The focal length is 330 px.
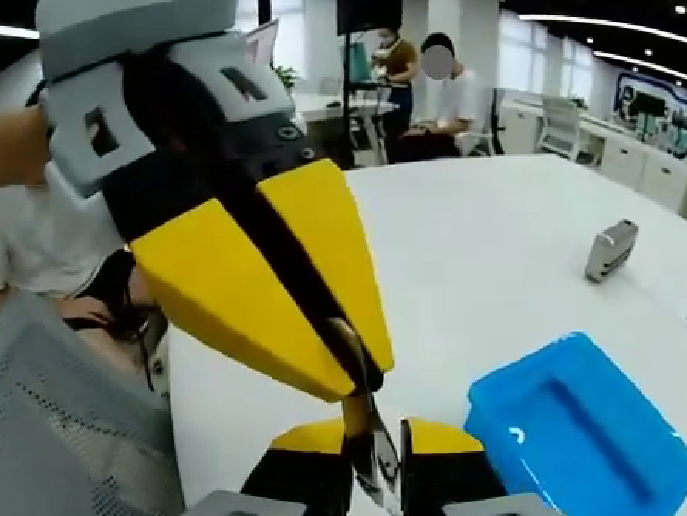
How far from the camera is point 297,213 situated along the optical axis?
70mm

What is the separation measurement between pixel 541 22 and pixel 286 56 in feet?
14.039

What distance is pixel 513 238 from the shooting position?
17.43 inches

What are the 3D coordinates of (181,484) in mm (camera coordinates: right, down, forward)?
(-122, 162, 173)

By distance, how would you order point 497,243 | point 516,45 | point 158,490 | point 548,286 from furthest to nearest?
point 516,45, point 497,243, point 548,286, point 158,490

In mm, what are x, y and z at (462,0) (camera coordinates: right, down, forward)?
(1222, -2852, 2588)

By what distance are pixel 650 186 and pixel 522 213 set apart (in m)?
2.156

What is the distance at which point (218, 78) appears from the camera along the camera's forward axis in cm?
8.4

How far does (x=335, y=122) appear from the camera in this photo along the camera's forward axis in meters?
2.211

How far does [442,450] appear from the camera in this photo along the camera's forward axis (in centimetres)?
7.7

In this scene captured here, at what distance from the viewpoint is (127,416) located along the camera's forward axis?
7.57 inches

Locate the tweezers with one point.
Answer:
(358,410)

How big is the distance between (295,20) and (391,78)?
243.3cm

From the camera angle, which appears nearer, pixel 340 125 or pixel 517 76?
pixel 340 125

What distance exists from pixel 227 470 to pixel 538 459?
8.83 inches

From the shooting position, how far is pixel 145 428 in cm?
20.2

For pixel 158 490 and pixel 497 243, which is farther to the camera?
pixel 497 243

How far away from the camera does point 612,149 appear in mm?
1759
